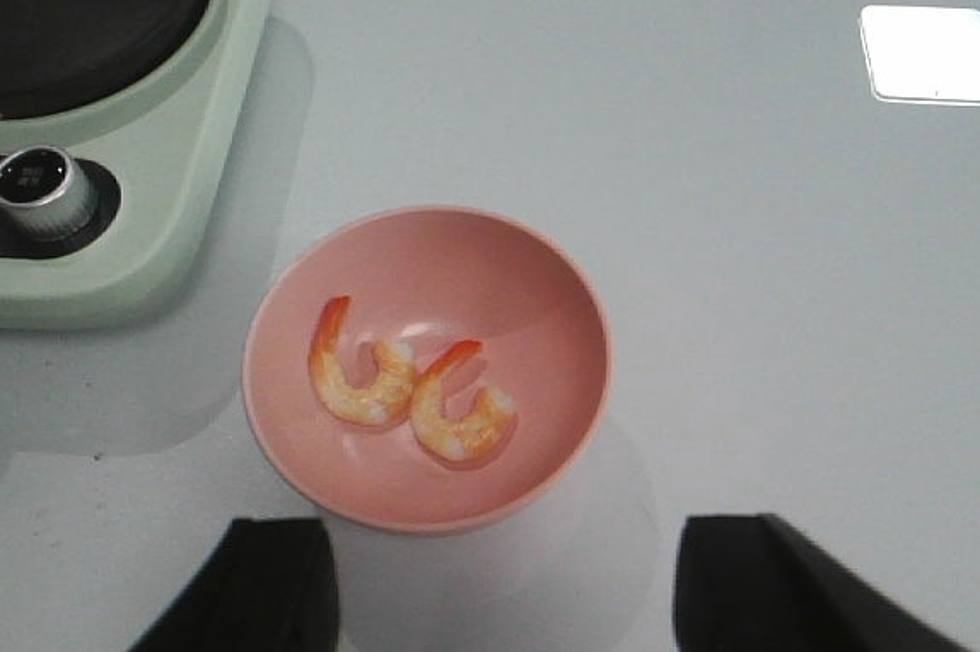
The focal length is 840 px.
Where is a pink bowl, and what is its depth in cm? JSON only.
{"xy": [432, 277], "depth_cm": 35.3}
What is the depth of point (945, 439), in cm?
34.9
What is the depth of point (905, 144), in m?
0.43
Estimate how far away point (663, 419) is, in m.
0.36
